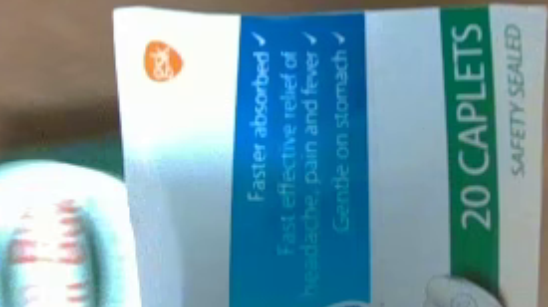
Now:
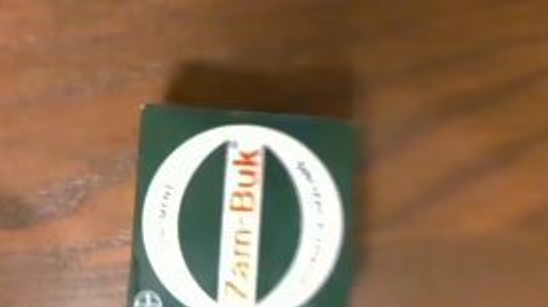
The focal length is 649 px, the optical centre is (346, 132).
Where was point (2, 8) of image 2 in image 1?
out of view
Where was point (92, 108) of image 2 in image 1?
out of view
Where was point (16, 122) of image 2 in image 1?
out of view
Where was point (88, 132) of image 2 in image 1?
out of view
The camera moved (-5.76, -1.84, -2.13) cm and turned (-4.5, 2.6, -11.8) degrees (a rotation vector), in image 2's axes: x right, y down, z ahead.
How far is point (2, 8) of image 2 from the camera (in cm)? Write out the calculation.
Same point in image 1: out of view, so can't triangulate
Estimated depth ≈ 20.6 cm
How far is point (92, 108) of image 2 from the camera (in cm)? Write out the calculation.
Same point in image 1: out of view, so can't triangulate
Estimated depth ≈ 20.7 cm
